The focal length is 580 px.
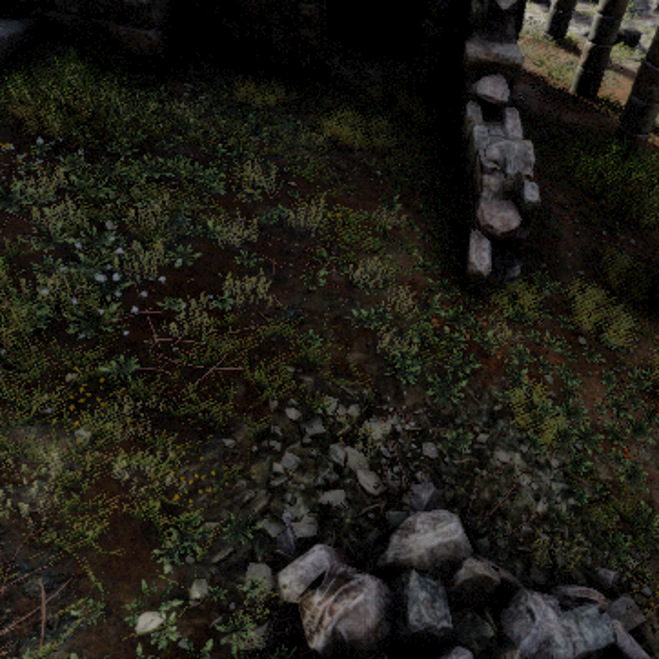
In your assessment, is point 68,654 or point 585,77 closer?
point 68,654

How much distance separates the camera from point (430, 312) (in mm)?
5921

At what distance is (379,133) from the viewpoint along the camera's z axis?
26.6 ft

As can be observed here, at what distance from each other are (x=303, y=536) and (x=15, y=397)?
220 centimetres

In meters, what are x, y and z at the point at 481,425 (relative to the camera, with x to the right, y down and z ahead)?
(1.45, 0.91, 5.29)

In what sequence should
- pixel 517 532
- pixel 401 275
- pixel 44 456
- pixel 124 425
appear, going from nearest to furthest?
pixel 44 456 < pixel 124 425 < pixel 517 532 < pixel 401 275

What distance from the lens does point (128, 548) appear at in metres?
3.87

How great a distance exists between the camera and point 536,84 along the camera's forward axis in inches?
491

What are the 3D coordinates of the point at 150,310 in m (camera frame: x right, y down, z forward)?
(-1.51, -0.14, 5.36)

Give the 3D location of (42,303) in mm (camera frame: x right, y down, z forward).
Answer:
(-2259, -185, 5122)

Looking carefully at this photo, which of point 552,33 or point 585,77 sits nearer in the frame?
point 585,77

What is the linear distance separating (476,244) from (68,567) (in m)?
4.74

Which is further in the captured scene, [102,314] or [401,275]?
[401,275]

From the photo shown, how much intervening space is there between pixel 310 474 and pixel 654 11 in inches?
770

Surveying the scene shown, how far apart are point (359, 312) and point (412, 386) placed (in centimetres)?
93

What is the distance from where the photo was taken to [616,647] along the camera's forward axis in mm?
4115

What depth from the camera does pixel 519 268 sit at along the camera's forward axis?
646cm

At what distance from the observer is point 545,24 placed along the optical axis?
14952 millimetres

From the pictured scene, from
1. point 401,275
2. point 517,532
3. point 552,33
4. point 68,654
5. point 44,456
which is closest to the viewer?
point 68,654

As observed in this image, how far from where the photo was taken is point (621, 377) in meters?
6.18

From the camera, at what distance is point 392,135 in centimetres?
793

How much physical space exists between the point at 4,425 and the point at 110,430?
2.10 feet

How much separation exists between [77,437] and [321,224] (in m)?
3.24
